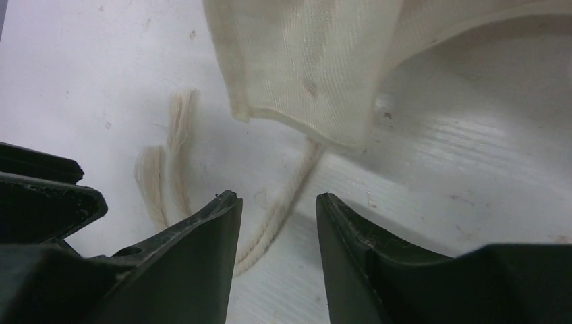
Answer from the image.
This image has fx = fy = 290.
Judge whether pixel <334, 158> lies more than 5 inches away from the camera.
yes
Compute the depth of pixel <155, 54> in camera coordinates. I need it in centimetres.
That's 25.2 centimetres.
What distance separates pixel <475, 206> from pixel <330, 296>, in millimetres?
I'd say 84 millimetres.
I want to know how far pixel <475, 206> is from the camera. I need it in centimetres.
Roughly 13.9 centimetres from the viewpoint.
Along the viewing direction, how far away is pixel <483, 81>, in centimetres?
Its depth is about 14.0 centimetres.
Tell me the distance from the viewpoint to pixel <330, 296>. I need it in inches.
Estimated at 4.4 inches.
